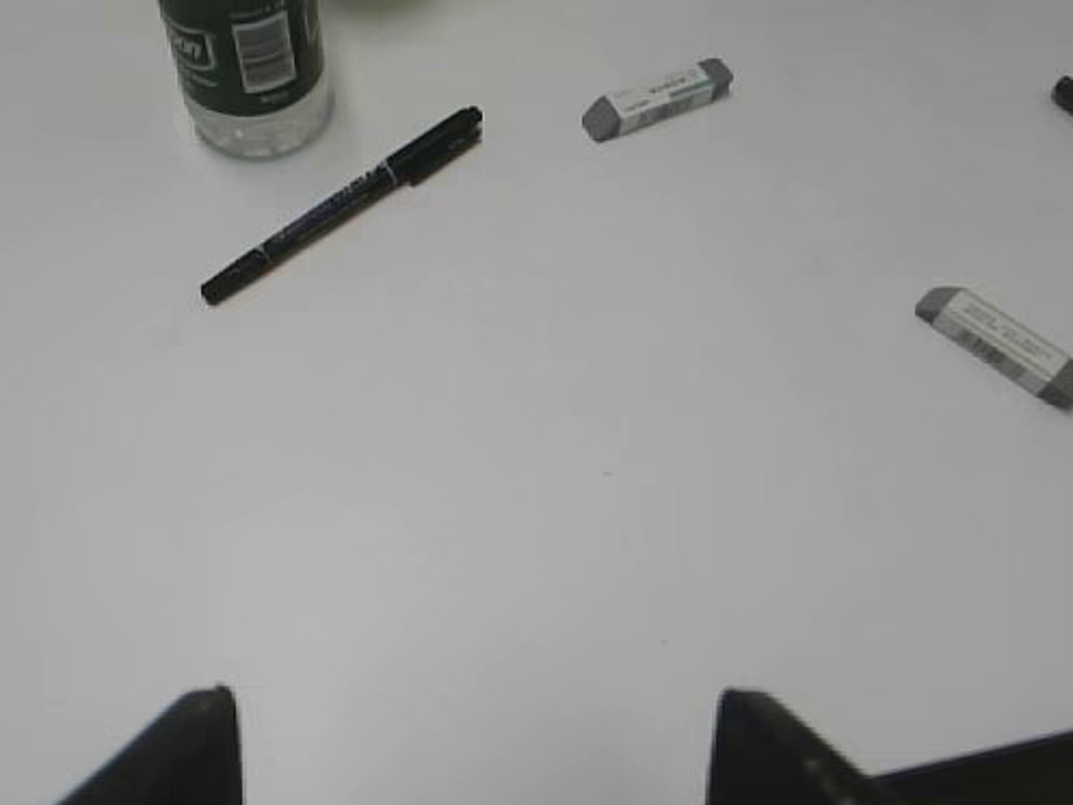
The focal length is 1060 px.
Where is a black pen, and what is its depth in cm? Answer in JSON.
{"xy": [455, 135], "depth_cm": 44.2}
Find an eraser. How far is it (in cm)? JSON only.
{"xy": [989, 334], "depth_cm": 39.4}
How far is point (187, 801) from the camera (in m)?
0.10
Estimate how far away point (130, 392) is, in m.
0.39
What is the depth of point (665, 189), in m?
0.44
